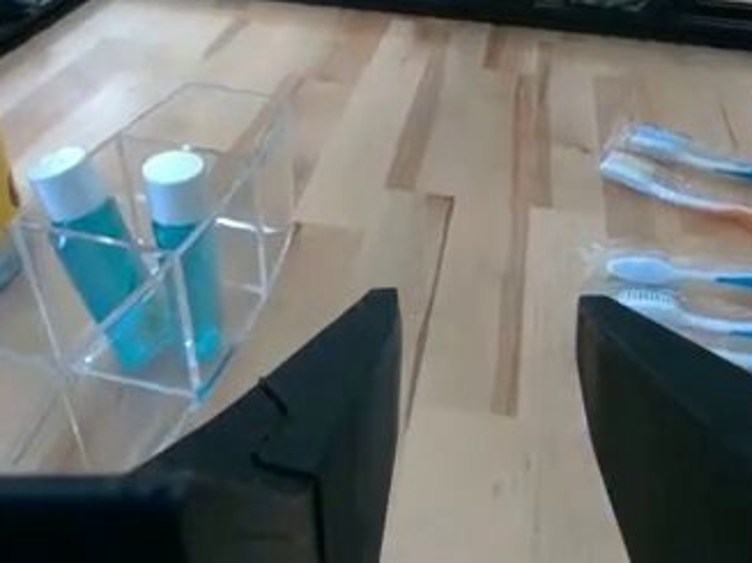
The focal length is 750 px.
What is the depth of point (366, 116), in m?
0.527
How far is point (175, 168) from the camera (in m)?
0.290
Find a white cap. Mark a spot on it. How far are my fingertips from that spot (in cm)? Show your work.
Where the fingertips would meet: pixel (492, 323), depth ≈ 11.0 cm
White cap: pixel (173, 171), depth ≈ 28.9 cm
Forward = object depth - fingertip depth = 28.9 - 11.0 = 17.9 cm
Right of the fingertips ≈ -10.7 cm
Down from the fingertips ≈ -2.8 cm
Distance = √(forward² + right² + down²) = √(17.9² + (-10.7)² + (-2.8)²) = 21.0 cm
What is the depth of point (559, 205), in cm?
44.8
